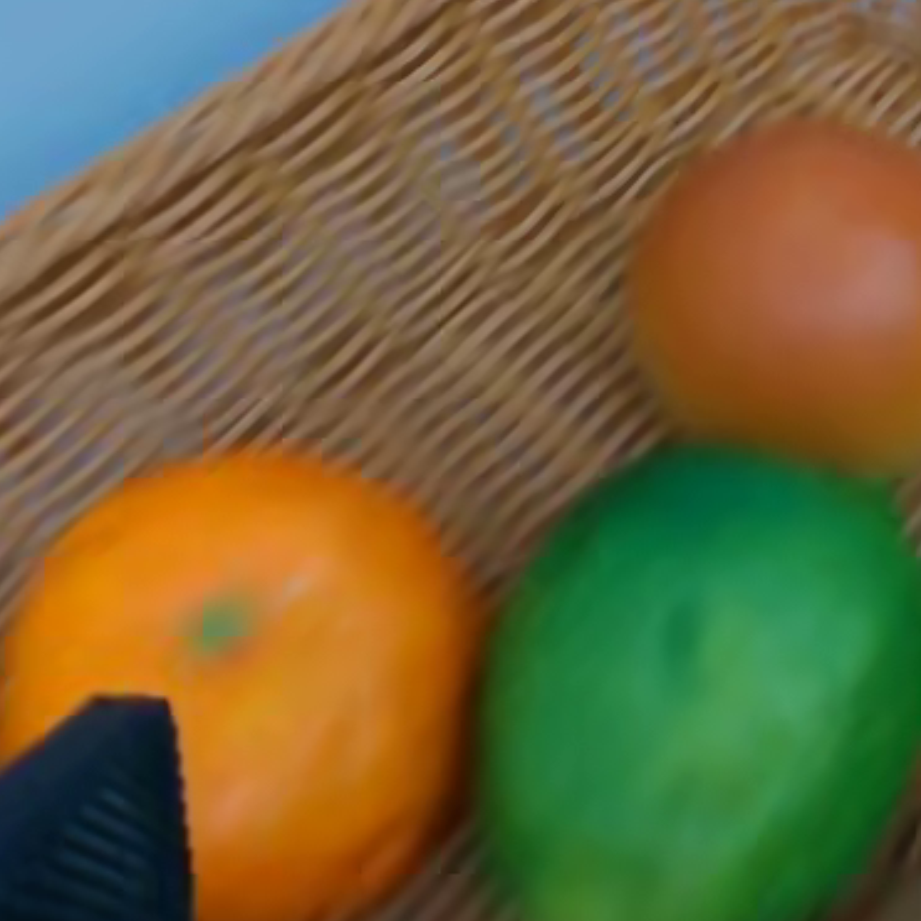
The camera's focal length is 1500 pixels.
- Please report the left/right offset of the peach at 818,290 from the gripper. Use inches. Just the number. Count right as positive.
= +1.2
- Quick one: is the orange at 224,669 leftward of the tool tip? Yes or no?
= Yes
- Forward gap along the gripper's axis between gripper tips and the peach at 818,290 (inches)? Just the number.
= 5.2
